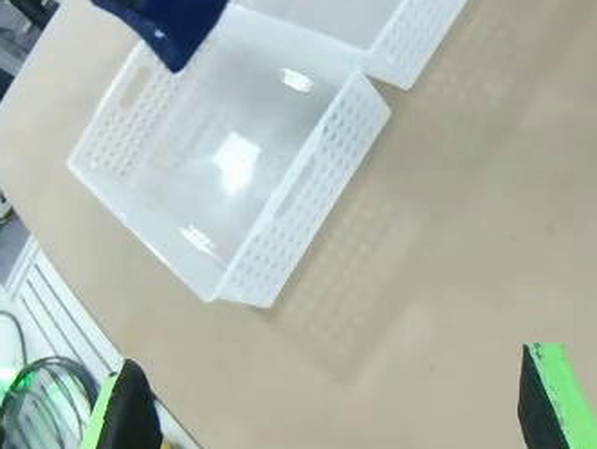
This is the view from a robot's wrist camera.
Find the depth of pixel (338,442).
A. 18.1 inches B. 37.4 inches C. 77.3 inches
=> A
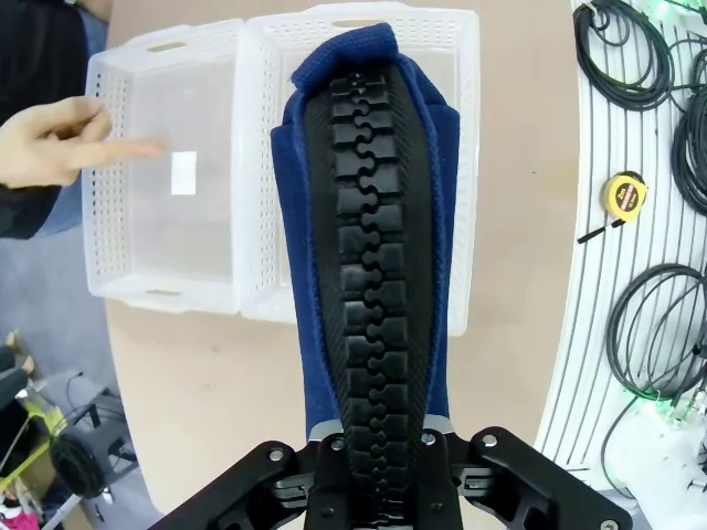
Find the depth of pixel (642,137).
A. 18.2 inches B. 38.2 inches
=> A
